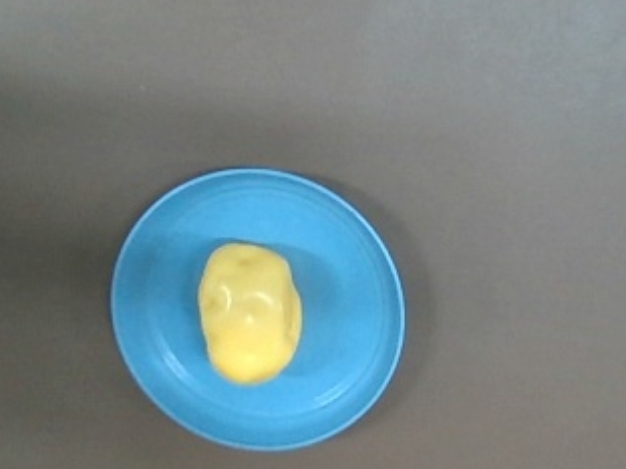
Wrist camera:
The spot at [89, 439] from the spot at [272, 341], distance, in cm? About 19.0 cm.
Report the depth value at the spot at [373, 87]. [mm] About 506 mm.
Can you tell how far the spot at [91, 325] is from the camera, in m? About 0.572 m.
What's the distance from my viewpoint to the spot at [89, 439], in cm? About 59.3 cm.
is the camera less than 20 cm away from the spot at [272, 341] No.
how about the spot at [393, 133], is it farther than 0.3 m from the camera Yes.
